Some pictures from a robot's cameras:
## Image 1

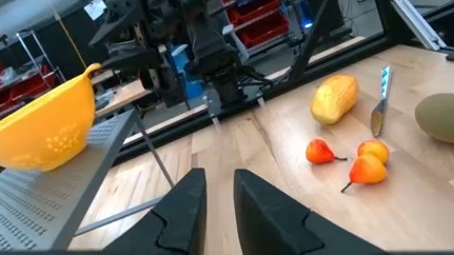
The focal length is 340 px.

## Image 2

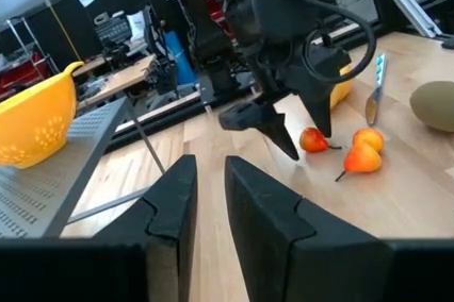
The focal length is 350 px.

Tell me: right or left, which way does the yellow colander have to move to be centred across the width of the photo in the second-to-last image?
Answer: right
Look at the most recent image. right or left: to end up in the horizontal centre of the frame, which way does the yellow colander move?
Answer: right
